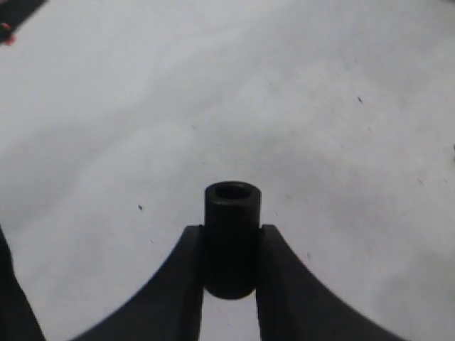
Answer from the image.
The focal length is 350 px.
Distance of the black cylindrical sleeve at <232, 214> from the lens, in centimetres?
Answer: 10 centimetres
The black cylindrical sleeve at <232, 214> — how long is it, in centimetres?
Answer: 4 centimetres
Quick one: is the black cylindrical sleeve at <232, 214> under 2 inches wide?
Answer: yes
